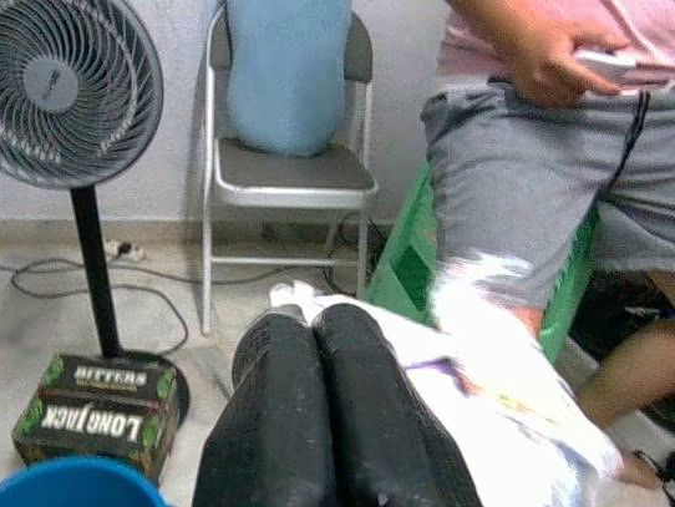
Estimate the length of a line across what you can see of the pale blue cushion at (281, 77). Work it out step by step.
Physical size ≈ 26.4 cm
Edge pixels: (231, 77), (343, 77)
Size in pixels = 343 - 231 = 112 px
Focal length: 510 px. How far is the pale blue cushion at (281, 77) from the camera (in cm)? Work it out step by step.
Depth = focal length * physical size / size in pixels = 510 * 26.4 / 112 = 120.2 cm
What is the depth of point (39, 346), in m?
1.173
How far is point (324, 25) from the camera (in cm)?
114.9
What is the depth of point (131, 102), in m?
0.645
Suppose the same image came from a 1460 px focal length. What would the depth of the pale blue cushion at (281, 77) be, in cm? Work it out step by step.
Depth = focal length * physical size / size in pixels = 1460 * 26.4 / 112 = 344.1 cm
